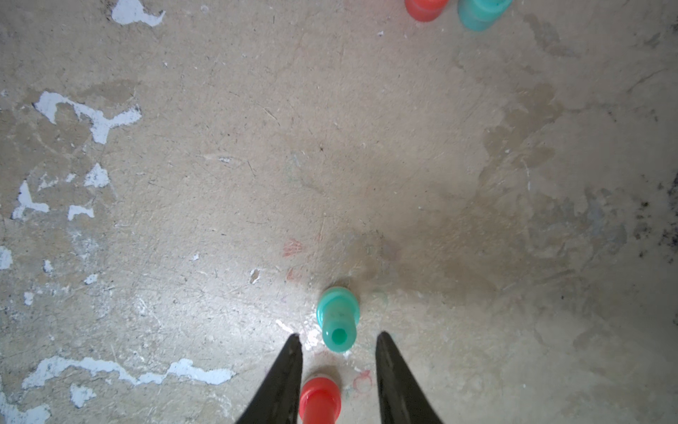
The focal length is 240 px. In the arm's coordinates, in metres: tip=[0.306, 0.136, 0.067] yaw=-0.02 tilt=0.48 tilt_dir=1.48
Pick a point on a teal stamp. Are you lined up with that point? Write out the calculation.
Teal stamp: at (337, 319)
Going straight down, the gripper lands at: (337, 319)
Offset right in the picture ~ 0.001 m
Offset up in the picture ~ 0.001 m
Picture right, in the arm's axes = (cos(yaw), sin(yaw)) = (cos(-0.02), sin(-0.02)) = (1.000, -0.020)
Picture up, in the arm's axes = (-sin(yaw), cos(yaw)) = (0.020, 1.000)
Move = offset right * picture right + offset up * picture up = 0.001 * (1.000, -0.020) + 0.001 * (0.020, 1.000) = (0.001, 0.001) m
Target = tip + move = (0.306, 0.136) + (0.001, 0.001) = (0.307, 0.137) m
Length of the move = sqrt(0.001**2 + 0.001**2) = 0.001 m
Lined up (within 0.02 m)? 0.001 < 0.02, so yes
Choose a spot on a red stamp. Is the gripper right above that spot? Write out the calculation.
Red stamp: at (320, 400)
Going straight down, the gripper lands at: (337, 319)
Offset right in the picture ~ -0.008 m
Offset up in the picture ~ -0.049 m
Picture right, in the arm's axes = (cos(yaw), sin(yaw)) = (cos(-0.02), sin(-0.02)) = (1.000, -0.020)
Picture up, in the arm's axes = (-sin(yaw), cos(yaw)) = (0.020, 1.000)
Move = offset right * picture right + offset up * picture up = -0.008 * (1.000, -0.020) + (-0.049) * (0.020, 1.000) = (-0.009, -0.049) m
Target = tip + move = (0.306, 0.136) + (-0.009, -0.049) = (0.297, 0.087) m
Length of the move = sqrt((-0.009)**2 + (-0.049)**2) = 0.050 m
Lined up (within 0.02 m)? 0.050 >= 0.02, so no
